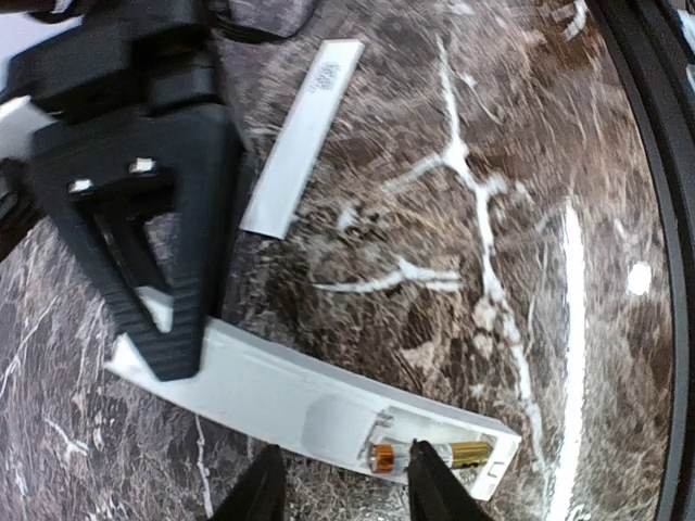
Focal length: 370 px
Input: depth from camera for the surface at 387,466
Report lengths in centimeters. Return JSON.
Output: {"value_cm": 10.9}
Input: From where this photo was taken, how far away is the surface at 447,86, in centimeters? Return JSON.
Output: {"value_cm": 20.0}
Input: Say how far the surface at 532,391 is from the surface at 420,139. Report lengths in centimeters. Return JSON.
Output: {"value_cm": 14.0}
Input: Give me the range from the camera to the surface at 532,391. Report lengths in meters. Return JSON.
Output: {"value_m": 0.140}
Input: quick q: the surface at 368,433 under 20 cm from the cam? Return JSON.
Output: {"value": true}
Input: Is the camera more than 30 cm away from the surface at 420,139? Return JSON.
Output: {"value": false}
